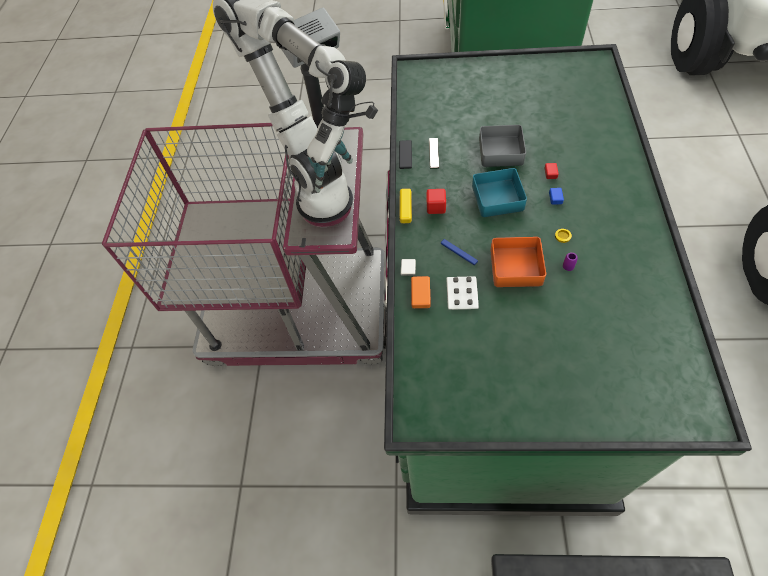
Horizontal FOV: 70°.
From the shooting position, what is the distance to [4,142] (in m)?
3.30

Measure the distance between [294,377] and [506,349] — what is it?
1219 millimetres

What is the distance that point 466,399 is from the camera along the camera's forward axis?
4.290ft

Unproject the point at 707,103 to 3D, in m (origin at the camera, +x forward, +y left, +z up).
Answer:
(3.052, -1.797, 1.025)

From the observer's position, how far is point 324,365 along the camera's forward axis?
2.37 meters

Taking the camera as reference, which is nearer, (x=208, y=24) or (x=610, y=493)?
(x=610, y=493)

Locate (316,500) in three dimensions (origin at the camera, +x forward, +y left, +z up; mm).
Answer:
(2074, 255, -802)

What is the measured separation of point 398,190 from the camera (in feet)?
5.50

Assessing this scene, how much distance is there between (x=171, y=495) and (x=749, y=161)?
123.19 inches

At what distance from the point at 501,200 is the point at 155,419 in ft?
5.48

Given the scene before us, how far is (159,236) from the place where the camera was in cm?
282.2

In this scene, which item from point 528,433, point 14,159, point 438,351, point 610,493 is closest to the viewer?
point 528,433

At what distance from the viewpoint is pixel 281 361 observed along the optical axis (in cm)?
229.2

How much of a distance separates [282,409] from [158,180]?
1.55 m

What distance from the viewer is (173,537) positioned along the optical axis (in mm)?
2040

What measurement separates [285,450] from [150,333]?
0.87 meters

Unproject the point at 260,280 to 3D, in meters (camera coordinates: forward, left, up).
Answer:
(2.001, 0.450, 0.027)

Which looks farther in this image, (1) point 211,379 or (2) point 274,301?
(1) point 211,379

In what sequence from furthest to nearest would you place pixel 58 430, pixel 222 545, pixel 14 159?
pixel 14 159 → pixel 58 430 → pixel 222 545

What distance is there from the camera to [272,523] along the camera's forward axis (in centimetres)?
204.1

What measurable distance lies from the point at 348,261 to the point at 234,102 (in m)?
1.53

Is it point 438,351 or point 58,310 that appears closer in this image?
point 438,351

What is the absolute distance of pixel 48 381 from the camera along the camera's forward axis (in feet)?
7.95
